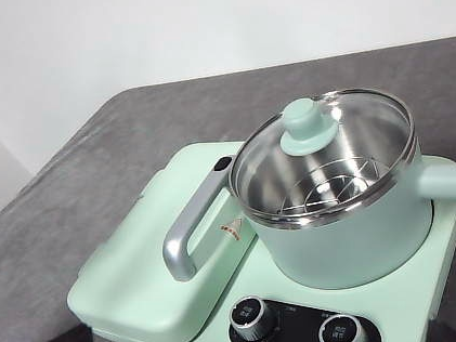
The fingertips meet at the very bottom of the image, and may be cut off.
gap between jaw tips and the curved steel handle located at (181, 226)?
13.1 in
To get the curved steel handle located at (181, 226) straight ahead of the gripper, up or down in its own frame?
down
